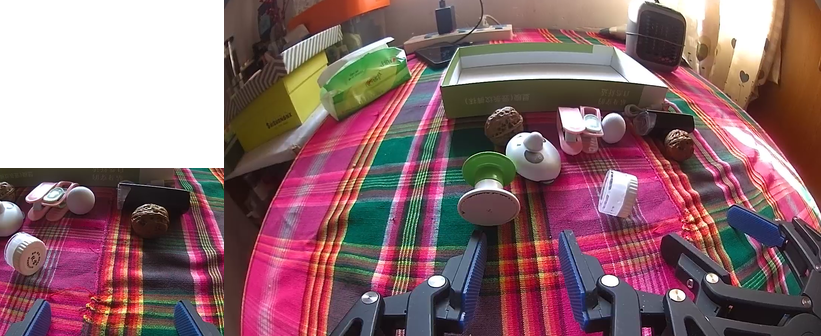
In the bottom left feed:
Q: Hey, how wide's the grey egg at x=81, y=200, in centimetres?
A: 2.6
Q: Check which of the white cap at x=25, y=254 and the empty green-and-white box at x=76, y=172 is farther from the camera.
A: empty green-and-white box
